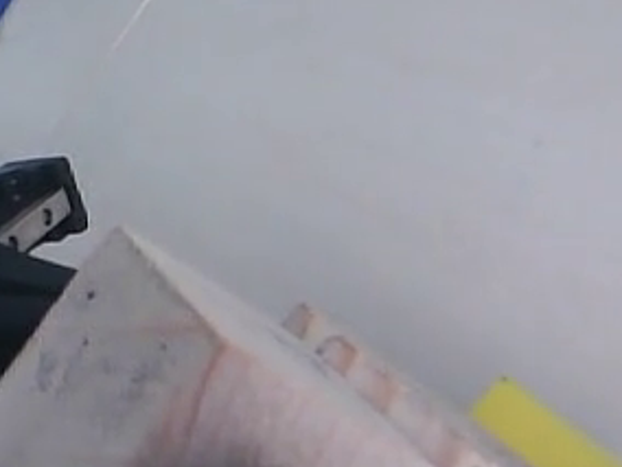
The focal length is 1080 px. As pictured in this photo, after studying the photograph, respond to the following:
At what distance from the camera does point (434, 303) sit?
0.43m

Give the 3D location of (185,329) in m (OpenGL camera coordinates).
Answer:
(-0.014, -0.011, -0.123)

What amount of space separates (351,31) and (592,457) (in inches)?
16.52

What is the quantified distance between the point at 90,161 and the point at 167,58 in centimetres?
8.6

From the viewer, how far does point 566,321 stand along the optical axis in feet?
1.26

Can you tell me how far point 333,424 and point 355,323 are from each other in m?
0.33

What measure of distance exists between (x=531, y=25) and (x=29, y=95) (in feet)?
1.67

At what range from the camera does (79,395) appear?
0.427ft

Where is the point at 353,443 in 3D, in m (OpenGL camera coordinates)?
(0.005, -0.025, -0.126)

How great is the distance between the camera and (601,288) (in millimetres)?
381

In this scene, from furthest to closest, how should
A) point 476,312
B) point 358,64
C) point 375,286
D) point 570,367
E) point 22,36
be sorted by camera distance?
1. point 22,36
2. point 358,64
3. point 375,286
4. point 476,312
5. point 570,367

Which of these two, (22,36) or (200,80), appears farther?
(22,36)

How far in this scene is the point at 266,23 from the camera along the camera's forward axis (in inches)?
25.49

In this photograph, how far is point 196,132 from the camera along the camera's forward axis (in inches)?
25.16

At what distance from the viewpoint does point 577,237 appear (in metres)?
0.40

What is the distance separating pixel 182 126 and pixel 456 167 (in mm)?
239

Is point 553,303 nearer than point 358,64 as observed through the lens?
Yes

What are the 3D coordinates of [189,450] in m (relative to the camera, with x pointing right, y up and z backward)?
(-0.013, -0.024, -0.117)

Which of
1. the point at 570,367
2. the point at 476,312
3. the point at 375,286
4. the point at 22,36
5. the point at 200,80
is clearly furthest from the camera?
the point at 22,36

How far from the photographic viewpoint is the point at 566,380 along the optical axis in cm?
37.1

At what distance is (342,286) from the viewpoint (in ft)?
1.56

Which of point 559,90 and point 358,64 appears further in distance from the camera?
point 358,64

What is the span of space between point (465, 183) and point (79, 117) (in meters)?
0.40
